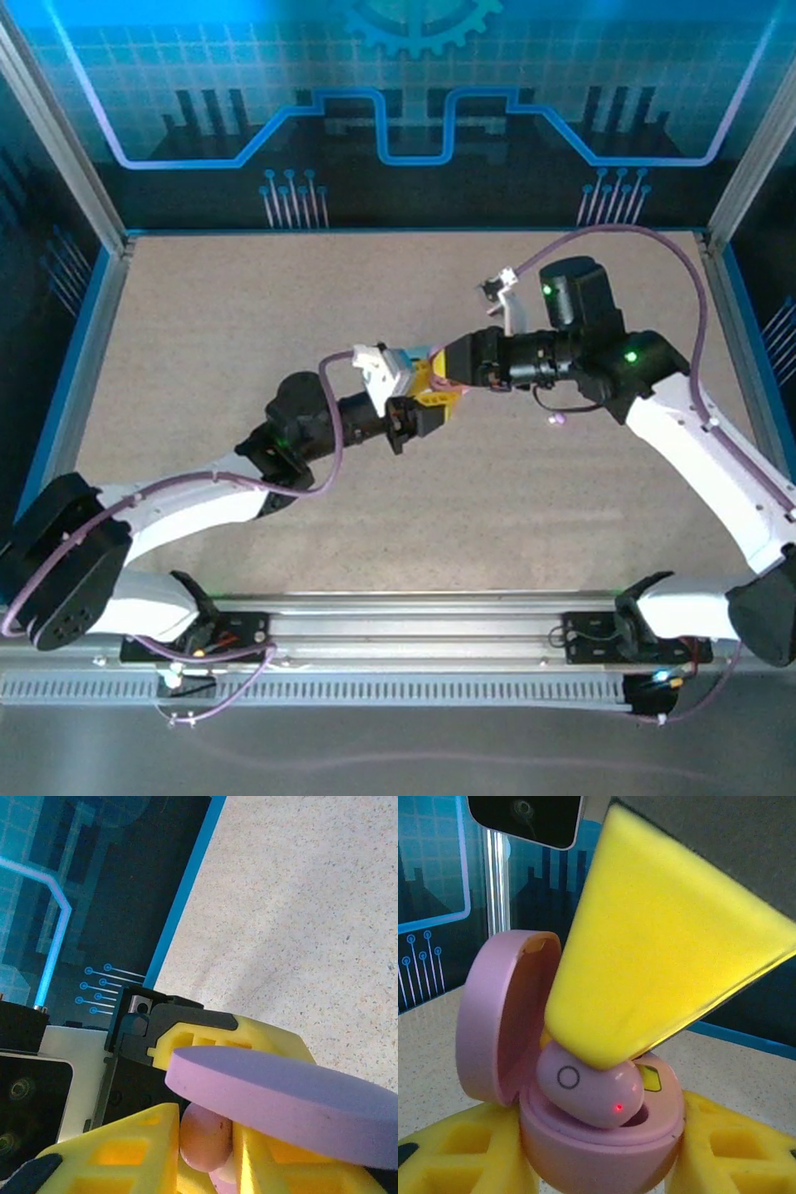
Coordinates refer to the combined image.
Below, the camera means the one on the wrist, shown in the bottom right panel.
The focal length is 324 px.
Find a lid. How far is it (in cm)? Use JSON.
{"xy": [494, 1020], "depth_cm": 5.5}
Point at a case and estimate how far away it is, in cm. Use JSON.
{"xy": [598, 1144], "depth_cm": 5.9}
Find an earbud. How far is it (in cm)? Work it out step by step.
Location: (590, 1090)
Edges: (536, 1074), (643, 1102)
Span in pixels = sqrt((643 - 536)^2 + (1102 - 1074)^2) = 111 px
Physical span ≈ 2.1 cm
Distance from the camera = focal length * physical span / span in pixels = 324 * 2.1 / 111 = 6.1 cm
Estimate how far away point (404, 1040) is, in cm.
52.9
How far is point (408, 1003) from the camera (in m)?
0.640
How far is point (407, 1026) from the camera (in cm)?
56.4
